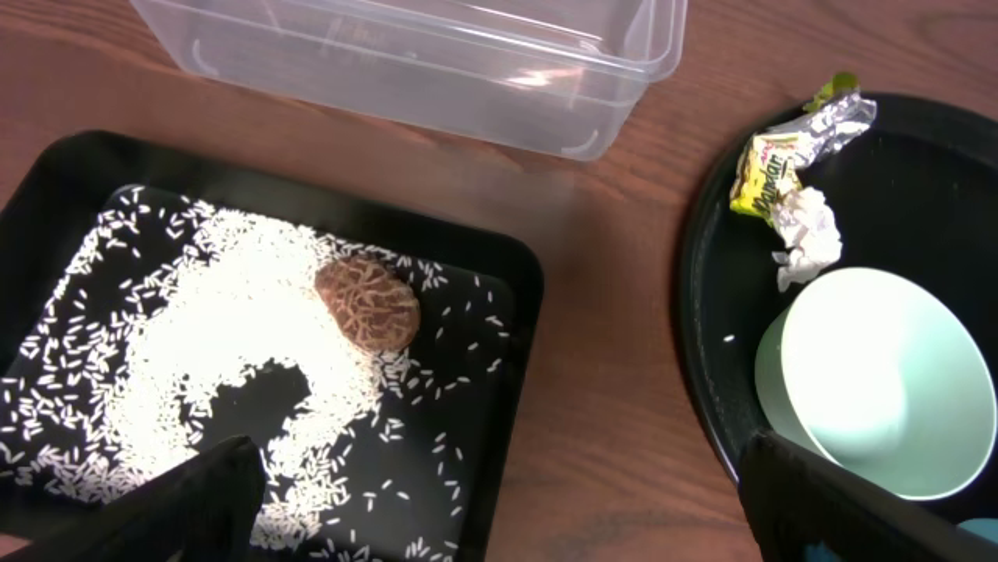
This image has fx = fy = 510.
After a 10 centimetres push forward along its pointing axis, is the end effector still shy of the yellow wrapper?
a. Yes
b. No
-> a
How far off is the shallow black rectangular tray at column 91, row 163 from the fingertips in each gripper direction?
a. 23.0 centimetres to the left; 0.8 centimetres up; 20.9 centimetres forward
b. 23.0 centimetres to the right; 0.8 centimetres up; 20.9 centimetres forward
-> a
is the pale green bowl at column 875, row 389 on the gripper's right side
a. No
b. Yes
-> b
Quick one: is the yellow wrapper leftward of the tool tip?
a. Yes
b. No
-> b
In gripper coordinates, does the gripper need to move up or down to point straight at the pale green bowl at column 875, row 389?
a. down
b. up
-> a
